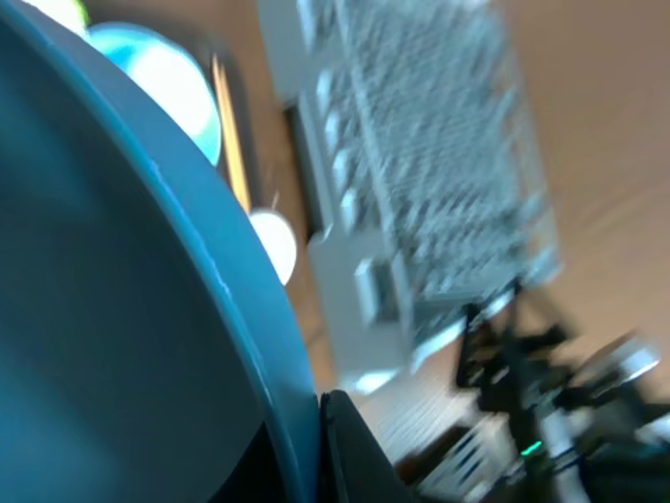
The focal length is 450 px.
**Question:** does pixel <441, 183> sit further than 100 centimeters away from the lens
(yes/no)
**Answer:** No.

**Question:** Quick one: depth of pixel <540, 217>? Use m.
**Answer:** Approximately 0.898 meters.

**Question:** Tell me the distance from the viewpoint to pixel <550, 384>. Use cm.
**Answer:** Depth: 36.2 centimeters.

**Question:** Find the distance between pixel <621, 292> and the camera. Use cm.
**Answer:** I'd say 88.3 centimeters.

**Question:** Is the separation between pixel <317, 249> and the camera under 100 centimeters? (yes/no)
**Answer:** Yes.

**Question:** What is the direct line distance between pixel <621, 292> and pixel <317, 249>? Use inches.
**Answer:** I get 27.2 inches.

